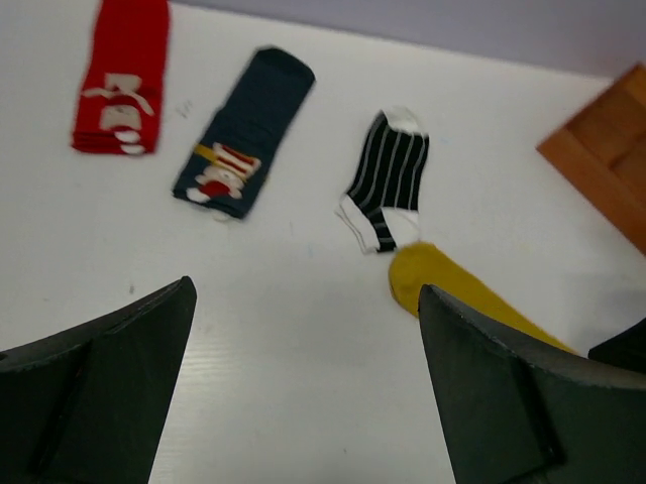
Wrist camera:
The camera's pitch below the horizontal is 63 deg.
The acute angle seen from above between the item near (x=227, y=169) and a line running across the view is 71 deg.
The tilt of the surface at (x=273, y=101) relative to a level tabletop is 5 deg.
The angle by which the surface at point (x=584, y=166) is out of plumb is 0 deg.
